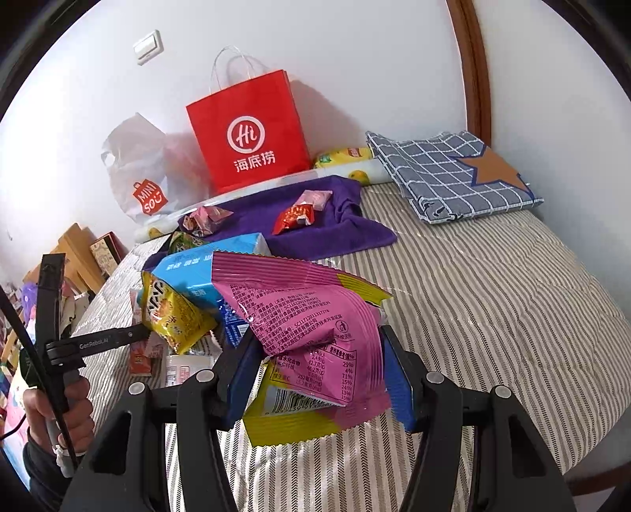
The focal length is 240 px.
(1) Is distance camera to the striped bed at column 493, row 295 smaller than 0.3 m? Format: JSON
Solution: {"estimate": true}
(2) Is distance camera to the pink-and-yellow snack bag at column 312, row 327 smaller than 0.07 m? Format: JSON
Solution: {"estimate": false}
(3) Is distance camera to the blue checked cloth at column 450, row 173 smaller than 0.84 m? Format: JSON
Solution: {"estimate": true}
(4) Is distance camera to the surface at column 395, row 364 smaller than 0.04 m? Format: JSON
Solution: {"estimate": false}
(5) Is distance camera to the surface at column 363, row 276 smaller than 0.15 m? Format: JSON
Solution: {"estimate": false}
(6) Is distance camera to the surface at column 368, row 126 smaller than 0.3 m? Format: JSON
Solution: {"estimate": false}
